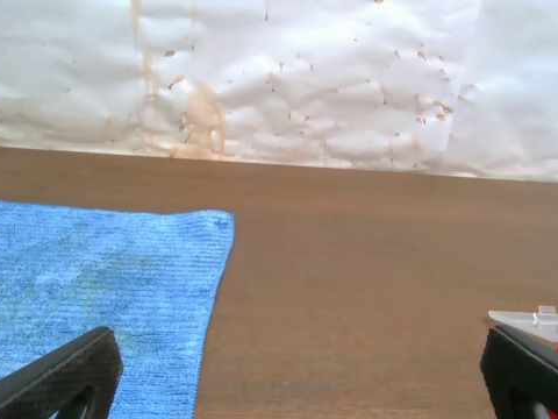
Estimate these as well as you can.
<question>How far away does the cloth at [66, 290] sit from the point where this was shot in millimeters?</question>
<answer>about 337 mm</answer>
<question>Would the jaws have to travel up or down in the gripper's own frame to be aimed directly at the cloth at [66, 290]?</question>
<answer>down</answer>
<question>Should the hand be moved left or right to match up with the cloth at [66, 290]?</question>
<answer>left</answer>
